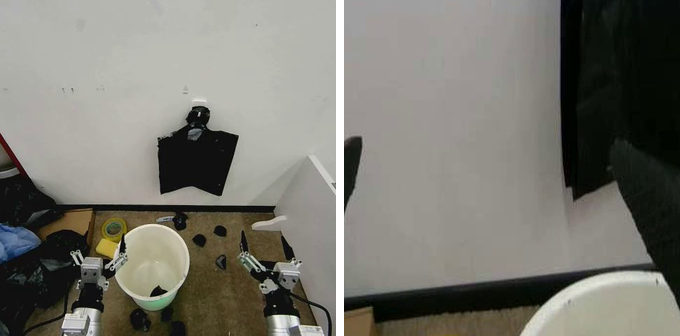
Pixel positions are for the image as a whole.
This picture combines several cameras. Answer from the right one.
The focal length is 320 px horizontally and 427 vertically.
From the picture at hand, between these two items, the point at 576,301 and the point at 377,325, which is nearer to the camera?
the point at 576,301

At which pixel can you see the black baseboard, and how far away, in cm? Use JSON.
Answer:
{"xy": [490, 291], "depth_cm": 64.3}

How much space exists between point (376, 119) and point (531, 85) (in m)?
0.259

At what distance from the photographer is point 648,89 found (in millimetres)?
517

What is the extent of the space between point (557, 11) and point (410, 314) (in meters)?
0.512

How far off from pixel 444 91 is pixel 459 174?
0.381 ft

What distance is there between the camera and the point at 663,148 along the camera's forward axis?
56.2cm

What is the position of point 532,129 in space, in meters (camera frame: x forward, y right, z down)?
(0.546, 0.035, -0.049)

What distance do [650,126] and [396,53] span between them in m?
0.413

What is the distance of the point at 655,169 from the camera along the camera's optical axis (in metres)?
0.105

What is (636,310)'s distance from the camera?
33.1 cm

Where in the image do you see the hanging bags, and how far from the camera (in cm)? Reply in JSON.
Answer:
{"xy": [665, 39], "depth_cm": 48.9}

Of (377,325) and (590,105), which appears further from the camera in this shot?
(377,325)

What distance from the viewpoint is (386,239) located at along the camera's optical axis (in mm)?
577

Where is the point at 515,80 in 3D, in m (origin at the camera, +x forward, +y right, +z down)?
(0.514, 0.005, -0.106)

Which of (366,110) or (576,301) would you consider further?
(366,110)

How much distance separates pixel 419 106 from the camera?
0.503 m

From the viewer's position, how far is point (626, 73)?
1.636ft

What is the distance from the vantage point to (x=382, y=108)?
0.493 meters
